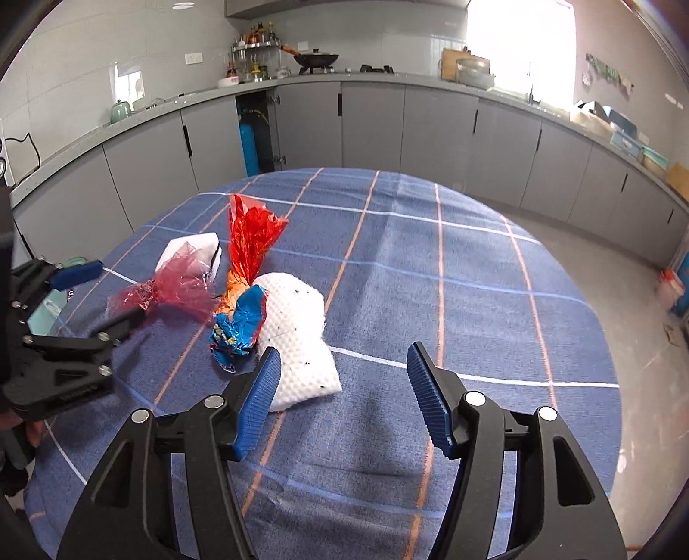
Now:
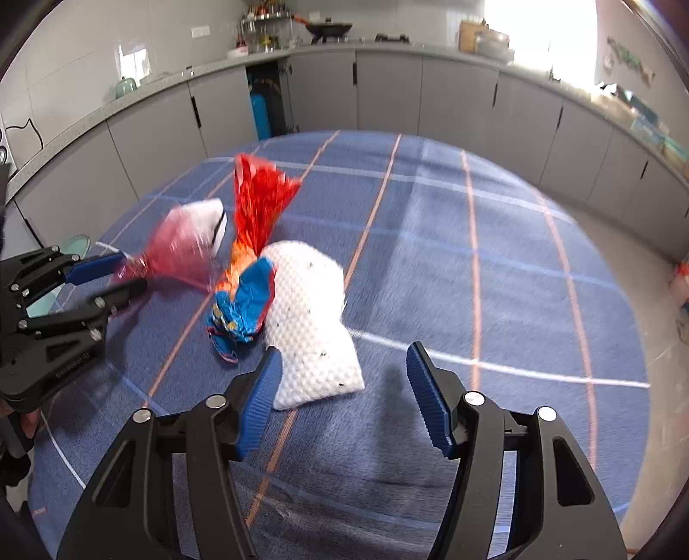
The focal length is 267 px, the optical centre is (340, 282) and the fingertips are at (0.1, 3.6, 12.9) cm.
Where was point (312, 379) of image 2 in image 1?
[298, 383]
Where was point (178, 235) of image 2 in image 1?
[181, 265]
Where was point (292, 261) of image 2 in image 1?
[280, 288]
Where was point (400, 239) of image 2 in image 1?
[374, 268]
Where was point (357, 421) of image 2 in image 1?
[336, 421]
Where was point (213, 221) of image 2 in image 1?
[210, 253]
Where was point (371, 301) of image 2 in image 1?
[348, 322]
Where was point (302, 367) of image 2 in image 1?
[289, 373]
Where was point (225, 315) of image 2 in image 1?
[225, 332]
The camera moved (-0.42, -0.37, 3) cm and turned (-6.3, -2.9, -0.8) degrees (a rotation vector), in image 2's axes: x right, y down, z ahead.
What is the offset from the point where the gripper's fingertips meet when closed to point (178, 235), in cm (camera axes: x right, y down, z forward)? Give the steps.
Match in image 1: (181, 265)
Lens distortion: significant, but it mostly cancels in the depth
With the camera's turn undone = (181, 265) rotated by (6.3, 2.9, 0.8) degrees = (197, 234)
Shift in x = 197 - 178 = 19 px
Pixels from centre = 197 - 340 = -143 px
Depth = (focal length * move right - pixels from centre * move ahead) / shift = (267 * (-0.42) - (-143) * 3) / 19 = (-112.14 - (-429)) / 19 = 316.86 / 19 = 16.7 cm
Right of the camera ~ -11.9 cm
Down from the camera ~ -3.5 cm
From the fingertips = (right, down, depth) - fingertips = (-11.9, -3.5, 16.7) - (0.1, 3.6, 12.9) = (-12.0, -7.1, 3.8) cm
Between the fingers? no
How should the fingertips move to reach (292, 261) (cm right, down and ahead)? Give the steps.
Match in image 1: (280, 288)
Lens distortion: small
With the camera's turn undone = (280, 288) rotated by (6.3, 2.9, 0.8) degrees = (294, 258)
Shift in y = 258 - 261 = -3 px, too small to triangulate
Depth by eye ~ 16.0 cm
Right of the camera = (x - centre x) * depth / focal length = (292 - 340) * 16.0 / 267 = -2.9 cm
Down from the camera = (y - centre y) * depth / focal length = (261 - 282) * 16.0 / 267 = -1.3 cm
From the fingertips = (right, down, depth) - fingertips = (-2.9, -1.3, 16.0) - (0.1, 3.6, 12.9) = (-3.0, -4.9, 3.1) cm
Between the fingers? no
